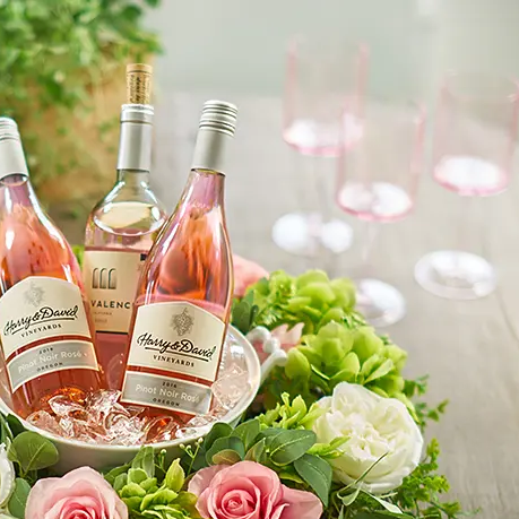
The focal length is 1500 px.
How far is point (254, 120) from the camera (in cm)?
198.2
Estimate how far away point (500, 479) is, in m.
1.339
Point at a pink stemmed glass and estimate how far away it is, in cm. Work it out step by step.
Pixel: (470, 173)
Edge pixels: (455, 297), (484, 76)
Size in pixels = √((484 − 455)² + (297 − 76)²) = 223 px
Physical size ≈ 23.6 cm
Depth = focal length × physical size / size in pixels = 1500 × 23.6 / 223 = 158.7 cm
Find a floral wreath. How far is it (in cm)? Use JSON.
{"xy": [139, 509], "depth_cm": 113.3}
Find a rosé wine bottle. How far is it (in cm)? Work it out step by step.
Pixel: (122, 231)
Edge pixels: (109, 387), (143, 66)
Size in pixels = √((143 − 109)² + (387 − 66)²) = 323 px
Physical size ≈ 27.0 cm
Depth = focal length × physical size / size in pixels = 1500 × 27.0 / 323 = 125.4 cm
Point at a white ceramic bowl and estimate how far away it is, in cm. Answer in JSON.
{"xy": [120, 452], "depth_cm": 116.8}
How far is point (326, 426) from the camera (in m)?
1.196
